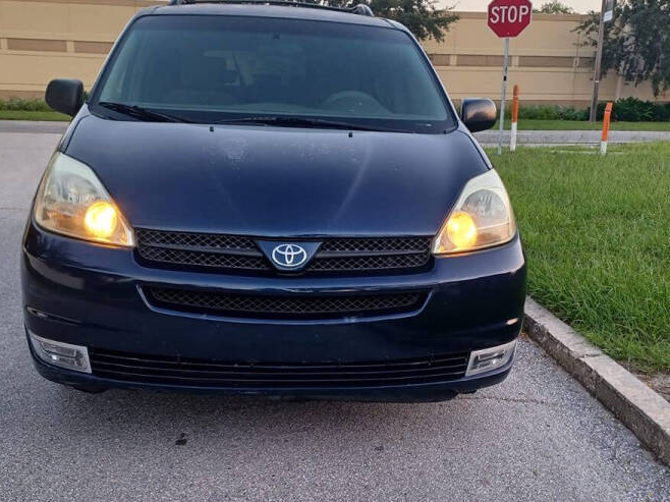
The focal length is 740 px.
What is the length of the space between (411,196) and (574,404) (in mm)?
1360

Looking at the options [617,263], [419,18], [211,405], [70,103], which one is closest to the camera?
[211,405]

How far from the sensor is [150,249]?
101 inches

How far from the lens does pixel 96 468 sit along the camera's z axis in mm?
2645

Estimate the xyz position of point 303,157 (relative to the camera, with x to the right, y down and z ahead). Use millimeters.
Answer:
(-125, -373, 2976)

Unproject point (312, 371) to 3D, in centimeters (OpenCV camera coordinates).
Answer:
(-8, 43, 260)

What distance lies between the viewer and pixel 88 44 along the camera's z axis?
4025 centimetres

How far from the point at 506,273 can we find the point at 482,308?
185mm

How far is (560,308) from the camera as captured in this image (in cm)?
450

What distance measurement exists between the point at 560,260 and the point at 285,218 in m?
3.24

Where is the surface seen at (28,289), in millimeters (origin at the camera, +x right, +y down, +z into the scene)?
(-1138, 143, 2691)

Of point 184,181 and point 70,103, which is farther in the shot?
point 70,103

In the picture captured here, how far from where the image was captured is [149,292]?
2517 mm

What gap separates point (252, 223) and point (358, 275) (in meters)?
0.42

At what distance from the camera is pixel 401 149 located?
3190 mm

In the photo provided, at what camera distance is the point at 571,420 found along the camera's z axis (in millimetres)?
3262

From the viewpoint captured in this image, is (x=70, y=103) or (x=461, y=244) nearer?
(x=461, y=244)

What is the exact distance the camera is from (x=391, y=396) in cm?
270

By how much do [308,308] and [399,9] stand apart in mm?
33828

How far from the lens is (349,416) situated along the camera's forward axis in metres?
3.17

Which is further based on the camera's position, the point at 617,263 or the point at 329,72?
the point at 617,263

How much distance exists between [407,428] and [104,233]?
1.49m

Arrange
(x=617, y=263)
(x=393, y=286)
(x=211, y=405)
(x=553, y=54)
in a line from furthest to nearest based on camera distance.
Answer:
(x=553, y=54) → (x=617, y=263) → (x=211, y=405) → (x=393, y=286)
